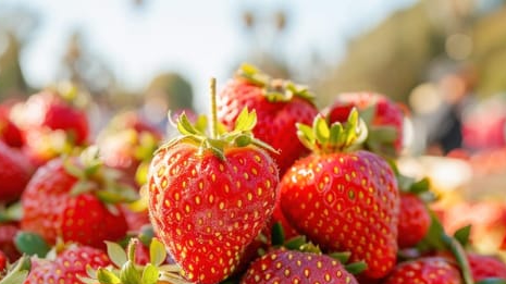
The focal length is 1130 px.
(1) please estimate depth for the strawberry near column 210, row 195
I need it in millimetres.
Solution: 307 millimetres.
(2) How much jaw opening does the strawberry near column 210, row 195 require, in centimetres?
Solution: 4 centimetres.
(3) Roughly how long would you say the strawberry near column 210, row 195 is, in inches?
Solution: 2 inches.
